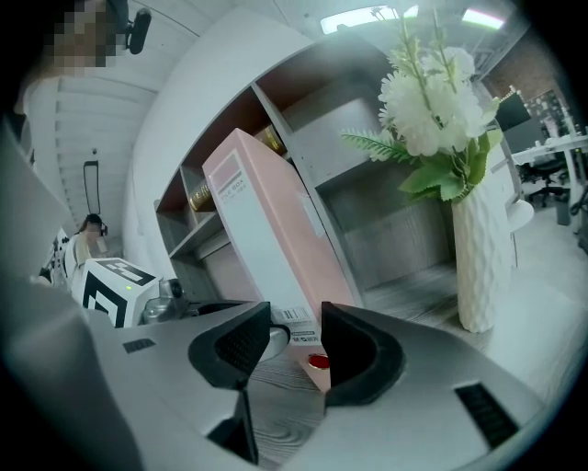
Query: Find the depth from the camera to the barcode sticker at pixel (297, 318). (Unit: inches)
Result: 4.4 inches
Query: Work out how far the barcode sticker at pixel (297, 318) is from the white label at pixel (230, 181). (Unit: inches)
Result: 5.3 inches
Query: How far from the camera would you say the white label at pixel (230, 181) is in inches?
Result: 4.3 inches
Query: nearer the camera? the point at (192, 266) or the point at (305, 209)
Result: The point at (305, 209)
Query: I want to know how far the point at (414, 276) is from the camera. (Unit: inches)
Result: 10.5 inches
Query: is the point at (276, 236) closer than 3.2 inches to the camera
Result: No
